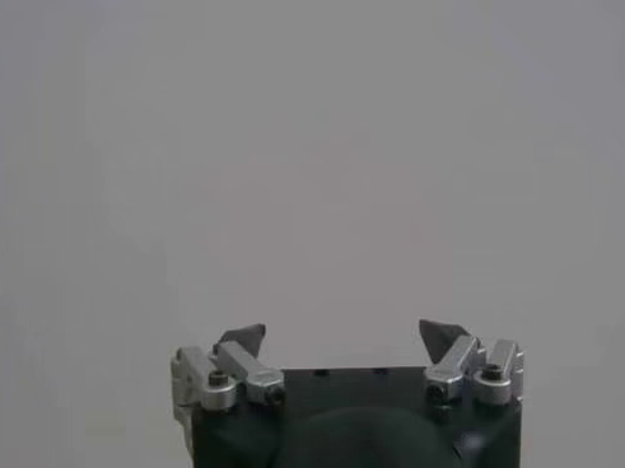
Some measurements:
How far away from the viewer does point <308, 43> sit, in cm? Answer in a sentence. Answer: Relative to the camera, point <308, 43> sits at a depth of 55.9 centimeters.
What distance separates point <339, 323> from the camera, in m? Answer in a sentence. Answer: From where the picture was taken, point <339, 323> is about 0.529 meters away.
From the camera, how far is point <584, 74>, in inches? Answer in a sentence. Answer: Measured from the camera, point <584, 74> is 21.9 inches away.
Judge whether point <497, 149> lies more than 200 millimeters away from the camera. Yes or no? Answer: Yes.
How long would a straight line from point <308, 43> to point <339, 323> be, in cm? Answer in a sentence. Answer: Taking depth into account, point <308, 43> and point <339, 323> are 36.8 centimeters apart.
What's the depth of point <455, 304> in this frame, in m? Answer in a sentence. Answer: The range from the camera to point <455, 304> is 0.514 meters.
